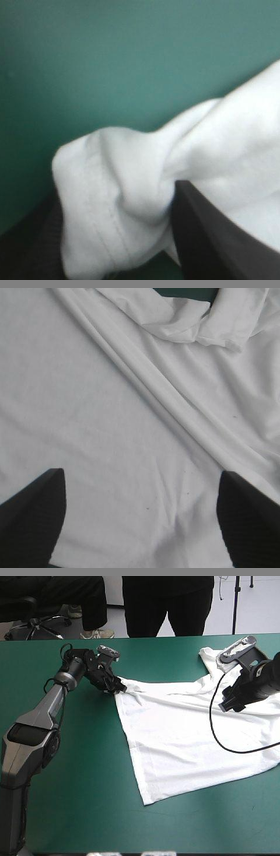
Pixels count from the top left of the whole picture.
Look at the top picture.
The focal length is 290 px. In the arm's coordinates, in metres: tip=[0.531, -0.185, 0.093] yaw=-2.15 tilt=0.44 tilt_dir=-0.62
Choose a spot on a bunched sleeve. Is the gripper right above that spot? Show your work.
Bunched sleeve: at (121, 198)
Spot straight below the gripper: (128, 201)
Offset right in the picture ≈ -0.003 m
Offset up in the picture ≈ 0.004 m
Picture right, in the arm's axes = (cos(yaw), sin(yaw)) = (cos(-2.15), sin(-2.15)) = (-0.547, -0.837)
Picture up, in the arm's axes = (-sin(yaw), cos(yaw)) = (0.837, -0.547)
Move = offset right × picture right + offset up × picture up = -0.003 × (-0.547, -0.837) + 0.004 × (0.837, -0.547) = (0.005, 0.000) m
New position = tip + move = (0.531, -0.185) + (0.005, 0.000) = (0.536, -0.185) m
Distance to move = √(0.005² + 0.000²) = 0.005 m
Lined up (within 0.02 m)? 0.005 < 0.02, so yes
